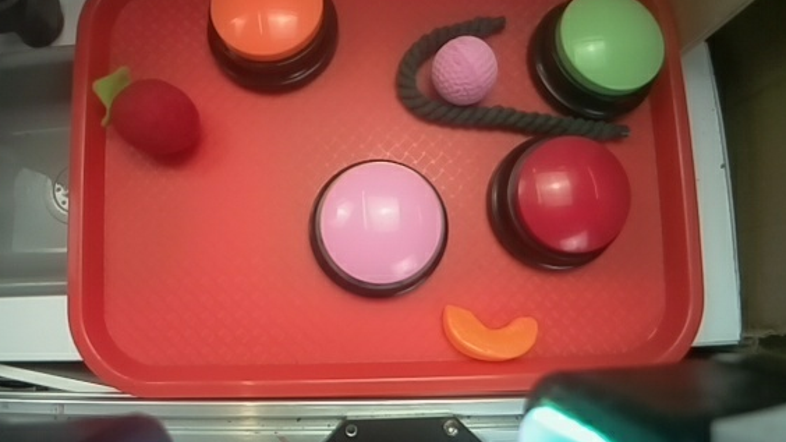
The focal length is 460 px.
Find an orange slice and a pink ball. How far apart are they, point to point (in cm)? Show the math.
Orange slice: pixel (491, 336), depth ≈ 29.1 cm
Pink ball: pixel (464, 71), depth ≈ 26.9 cm
Difference in the image plane ≈ 16.1 cm
Depth difference = 29.1 − 26.9 = 2.2 cm
Straight-line distance = √(difference in the image plane² + depth difference²) = √(16.1² + 2.2²) = 16.2 cm
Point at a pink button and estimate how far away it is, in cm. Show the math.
Pixel: (382, 225)
Opposite edges: (379, 161), (379, 296)
Size in pixels = 296 − 161 = 135 px
Real size ≈ 8.0 cm
Depth = focal length × real size / size in pixels = 460 × 8.0 / 135 = 27.3 cm
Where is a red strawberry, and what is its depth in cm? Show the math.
Pixel: (155, 117)
Opposite edges: (94, 86), (199, 139)
Size in pixels = √((199 − 94)² + (139 − 86)²) = 118 px
Real size ≈ 7.4 cm
Depth = focal length × real size / size in pixels = 460 × 7.4 / 118 = 28.8 cm
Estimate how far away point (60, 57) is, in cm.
30.7
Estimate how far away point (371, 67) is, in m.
0.306
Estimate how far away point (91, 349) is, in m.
0.279
